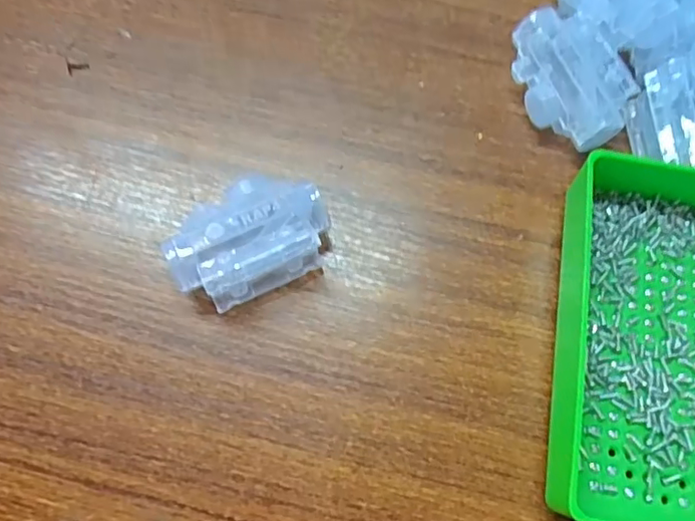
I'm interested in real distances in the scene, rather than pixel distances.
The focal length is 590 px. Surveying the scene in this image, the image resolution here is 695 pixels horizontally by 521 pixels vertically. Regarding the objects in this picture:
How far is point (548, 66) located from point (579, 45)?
1.8 centimetres

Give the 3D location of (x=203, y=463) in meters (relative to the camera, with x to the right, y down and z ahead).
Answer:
(-0.059, 0.083, 0.244)

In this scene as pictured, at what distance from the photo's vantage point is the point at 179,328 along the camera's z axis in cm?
26.2

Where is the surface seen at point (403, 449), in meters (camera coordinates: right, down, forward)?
(0.024, 0.079, 0.246)

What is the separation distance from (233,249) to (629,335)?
0.172 meters

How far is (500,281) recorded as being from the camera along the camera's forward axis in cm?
27.0

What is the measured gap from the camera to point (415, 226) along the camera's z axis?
278 mm

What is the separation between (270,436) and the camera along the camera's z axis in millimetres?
247

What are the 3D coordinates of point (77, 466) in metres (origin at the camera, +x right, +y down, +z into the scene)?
(-0.108, 0.083, 0.242)

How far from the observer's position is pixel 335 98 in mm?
300

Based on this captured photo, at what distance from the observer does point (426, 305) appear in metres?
0.266

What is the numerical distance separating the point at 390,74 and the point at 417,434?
0.179 metres

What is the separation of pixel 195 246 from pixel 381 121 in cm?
11.5

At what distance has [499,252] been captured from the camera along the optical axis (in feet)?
0.902

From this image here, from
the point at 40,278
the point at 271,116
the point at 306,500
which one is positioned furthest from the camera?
the point at 271,116

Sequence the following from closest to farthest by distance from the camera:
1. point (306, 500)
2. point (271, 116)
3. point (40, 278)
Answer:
point (306, 500), point (40, 278), point (271, 116)

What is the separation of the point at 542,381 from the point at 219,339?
14.2 centimetres

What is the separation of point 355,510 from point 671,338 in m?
0.151

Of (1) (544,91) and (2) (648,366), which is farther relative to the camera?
(1) (544,91)

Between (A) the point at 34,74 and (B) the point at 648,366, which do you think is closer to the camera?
(B) the point at 648,366

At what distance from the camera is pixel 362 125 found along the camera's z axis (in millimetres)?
294

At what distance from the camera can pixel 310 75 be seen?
305 millimetres
